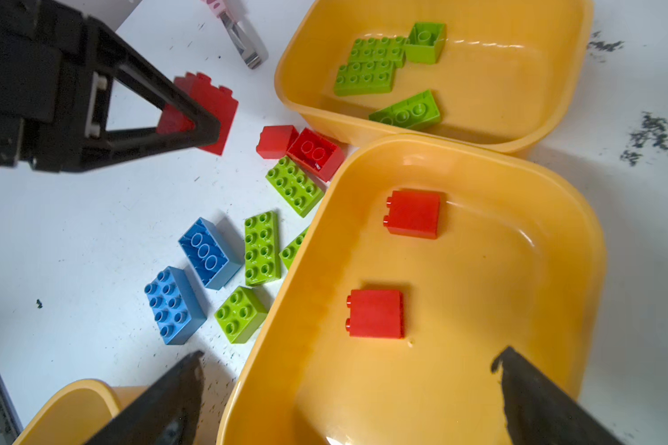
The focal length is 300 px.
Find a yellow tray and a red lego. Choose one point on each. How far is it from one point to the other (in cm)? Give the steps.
Yellow tray: pixel (334, 396), depth: about 22.5 cm
Red lego: pixel (376, 320), depth: about 22.0 cm
Difference across the image: about 6.3 cm
Depth difference = 22.5 - 22.0 = 0.5 cm
Straight-line distance = sqrt(difference across the image^2 + depth difference^2) = sqrt(6.3^2 + 0.5^2) = 6.3 cm
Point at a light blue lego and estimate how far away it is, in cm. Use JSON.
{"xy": [216, 263], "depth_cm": 28.0}
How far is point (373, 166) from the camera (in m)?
0.23
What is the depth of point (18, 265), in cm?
40.1
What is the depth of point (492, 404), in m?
0.20
